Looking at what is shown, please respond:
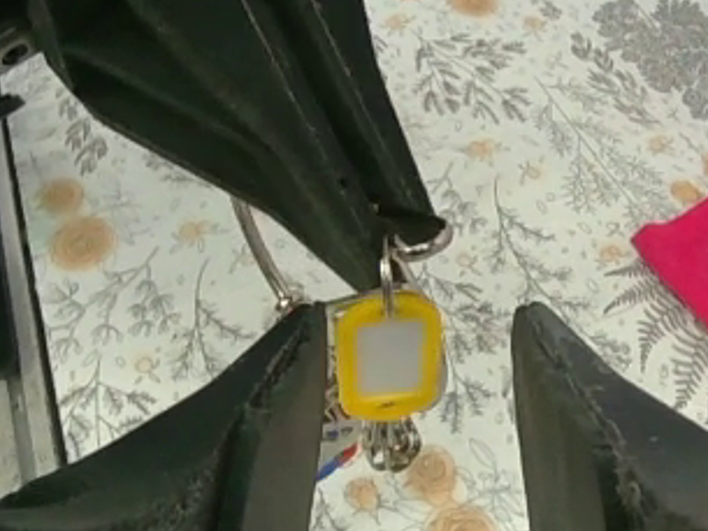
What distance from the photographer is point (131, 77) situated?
7.01 inches

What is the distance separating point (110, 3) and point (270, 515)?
0.374 feet

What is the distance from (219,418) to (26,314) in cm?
48.4

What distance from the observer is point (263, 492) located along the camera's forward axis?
3.67 inches

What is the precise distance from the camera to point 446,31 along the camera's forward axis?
2.257 feet

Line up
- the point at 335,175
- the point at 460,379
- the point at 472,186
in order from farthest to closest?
1. the point at 472,186
2. the point at 460,379
3. the point at 335,175

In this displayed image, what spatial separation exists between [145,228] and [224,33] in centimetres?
44.4

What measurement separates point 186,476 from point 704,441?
1.95 inches

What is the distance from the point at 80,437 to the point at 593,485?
1.519 ft

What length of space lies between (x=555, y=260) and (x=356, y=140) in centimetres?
42.3

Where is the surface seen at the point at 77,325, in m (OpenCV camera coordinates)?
(-0.159, 0.034, 0.544)

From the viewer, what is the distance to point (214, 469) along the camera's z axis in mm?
84

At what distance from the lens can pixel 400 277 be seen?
0.187 meters

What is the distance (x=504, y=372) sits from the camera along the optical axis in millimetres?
532

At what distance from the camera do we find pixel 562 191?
606 mm

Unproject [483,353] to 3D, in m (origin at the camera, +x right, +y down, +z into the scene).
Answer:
(0.078, 0.052, 0.539)

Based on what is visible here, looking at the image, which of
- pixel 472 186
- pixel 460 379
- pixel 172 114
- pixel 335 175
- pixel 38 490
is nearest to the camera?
pixel 38 490

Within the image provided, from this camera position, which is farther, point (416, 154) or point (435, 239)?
point (416, 154)

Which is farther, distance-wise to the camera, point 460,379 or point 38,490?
point 460,379

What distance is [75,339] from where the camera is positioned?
0.539 metres

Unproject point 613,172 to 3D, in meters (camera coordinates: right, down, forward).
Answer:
(0.181, -0.064, 0.616)

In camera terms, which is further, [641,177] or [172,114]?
[641,177]

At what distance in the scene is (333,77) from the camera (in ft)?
0.543
